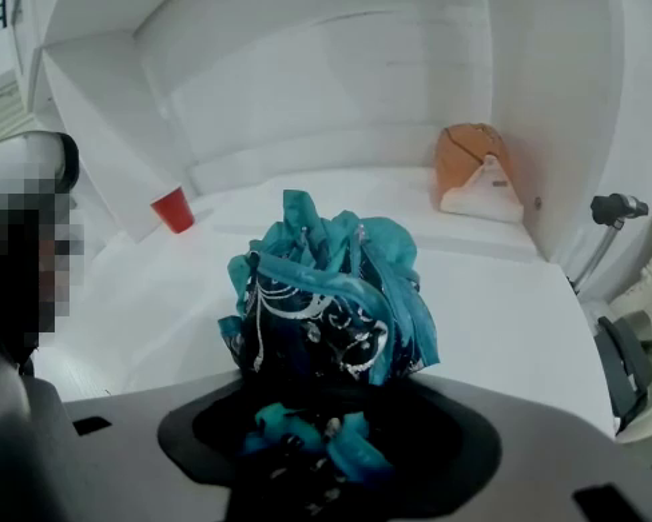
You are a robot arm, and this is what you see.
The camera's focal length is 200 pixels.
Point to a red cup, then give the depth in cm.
(174, 211), 32cm
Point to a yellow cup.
not visible
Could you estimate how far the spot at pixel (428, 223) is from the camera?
20cm
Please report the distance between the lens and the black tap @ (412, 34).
not visible
